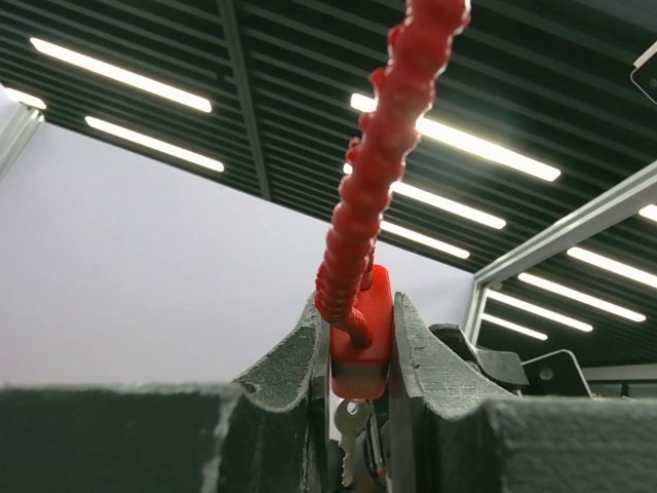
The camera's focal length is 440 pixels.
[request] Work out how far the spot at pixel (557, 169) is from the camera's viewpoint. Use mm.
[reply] 2253
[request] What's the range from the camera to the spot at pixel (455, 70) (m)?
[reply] 1.968
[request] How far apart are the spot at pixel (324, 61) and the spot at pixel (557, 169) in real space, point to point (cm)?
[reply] 132.8
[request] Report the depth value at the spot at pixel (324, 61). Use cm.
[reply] 213.1
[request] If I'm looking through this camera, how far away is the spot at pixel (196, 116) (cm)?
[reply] 316.4
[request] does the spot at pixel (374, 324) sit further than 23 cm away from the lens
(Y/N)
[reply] N.
